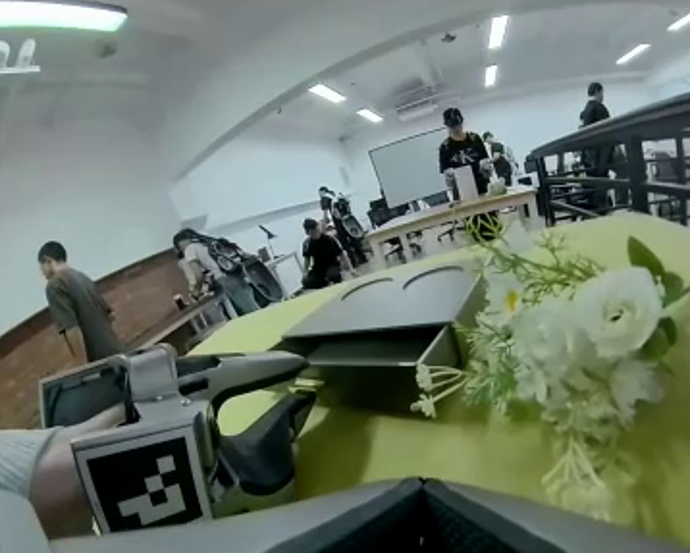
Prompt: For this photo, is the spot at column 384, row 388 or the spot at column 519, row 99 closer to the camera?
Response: The spot at column 384, row 388.

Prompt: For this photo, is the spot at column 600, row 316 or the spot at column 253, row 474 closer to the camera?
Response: The spot at column 600, row 316.

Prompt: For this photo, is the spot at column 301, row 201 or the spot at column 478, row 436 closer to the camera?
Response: The spot at column 478, row 436.

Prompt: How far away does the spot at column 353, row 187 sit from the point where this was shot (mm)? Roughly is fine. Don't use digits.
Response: Five thousand four hundred twelve millimetres.

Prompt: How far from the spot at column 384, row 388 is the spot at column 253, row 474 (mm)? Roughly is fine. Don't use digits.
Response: One hundred fourteen millimetres.

